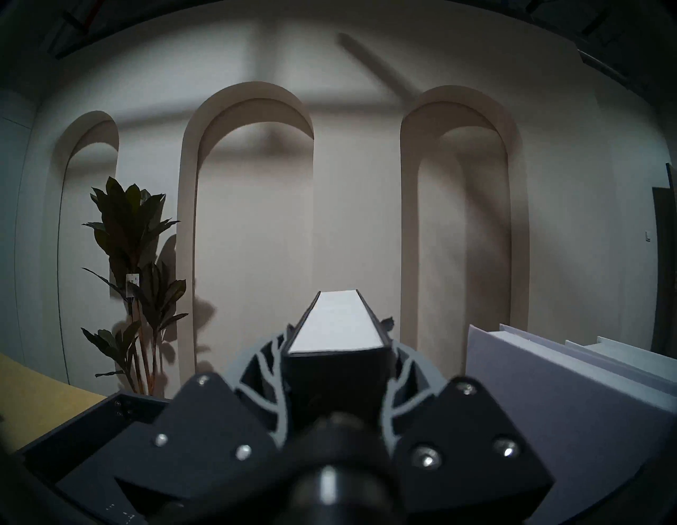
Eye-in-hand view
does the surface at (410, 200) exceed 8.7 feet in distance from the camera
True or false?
False
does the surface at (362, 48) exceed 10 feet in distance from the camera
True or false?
False
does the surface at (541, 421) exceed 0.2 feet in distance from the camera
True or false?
True
